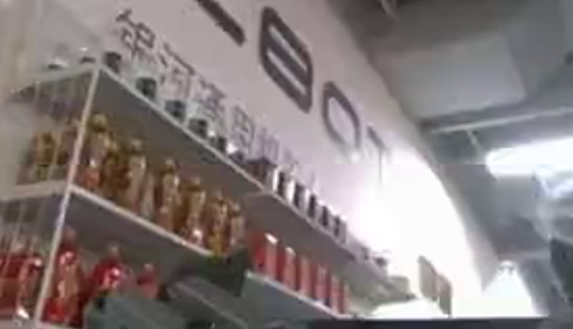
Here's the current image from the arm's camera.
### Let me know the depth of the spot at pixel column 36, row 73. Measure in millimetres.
1896 millimetres

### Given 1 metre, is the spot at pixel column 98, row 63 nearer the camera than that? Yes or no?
No

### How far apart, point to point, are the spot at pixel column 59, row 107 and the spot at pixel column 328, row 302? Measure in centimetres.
137.5 centimetres

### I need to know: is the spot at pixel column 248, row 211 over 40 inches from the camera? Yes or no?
Yes

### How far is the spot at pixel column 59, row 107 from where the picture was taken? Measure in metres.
1.917 metres

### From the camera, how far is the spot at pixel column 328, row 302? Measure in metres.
2.812 metres

